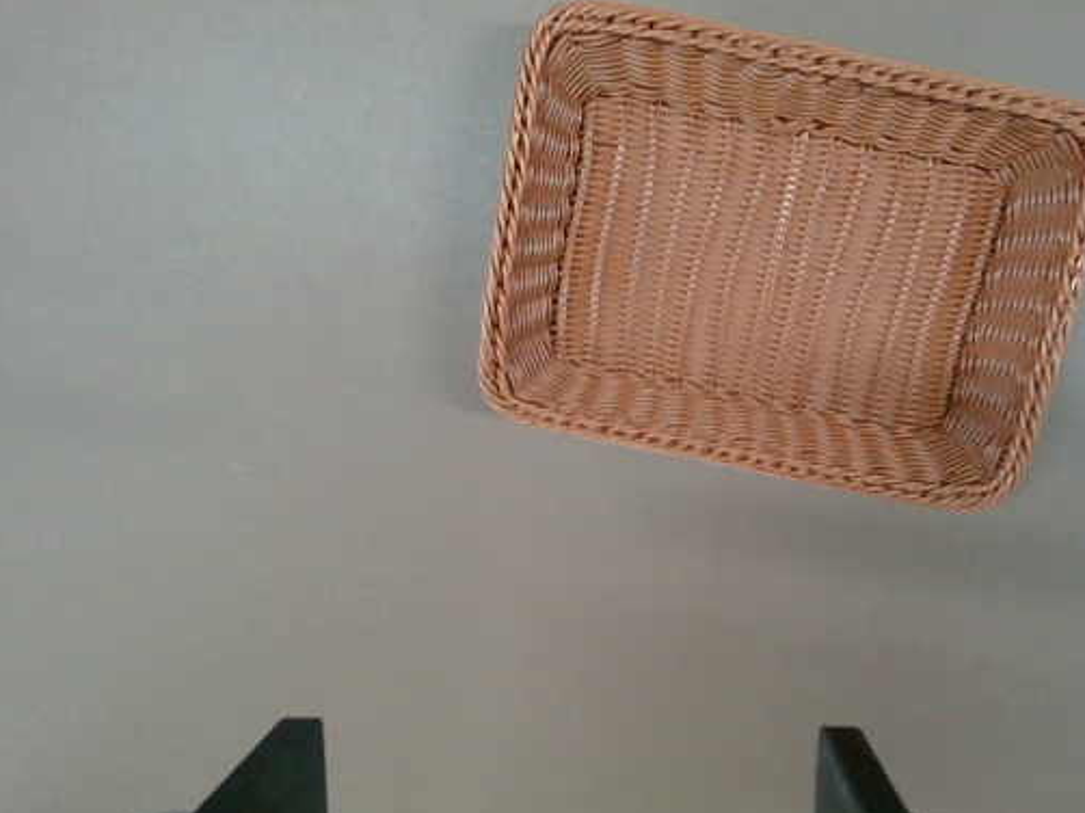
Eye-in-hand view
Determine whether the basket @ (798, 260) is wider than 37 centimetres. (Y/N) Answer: N.
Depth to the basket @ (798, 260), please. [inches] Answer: 21.6 inches.
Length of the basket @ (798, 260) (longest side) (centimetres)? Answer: 34.2 centimetres.
